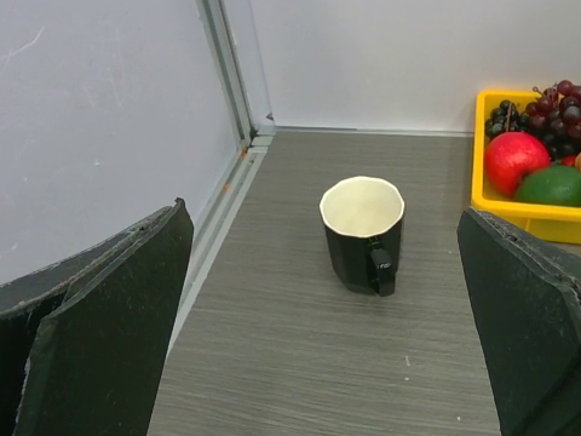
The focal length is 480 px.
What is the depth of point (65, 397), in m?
0.078
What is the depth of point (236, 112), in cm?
77.6
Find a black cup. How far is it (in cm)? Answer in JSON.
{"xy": [363, 208], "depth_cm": 50.4}
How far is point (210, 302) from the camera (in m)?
0.525
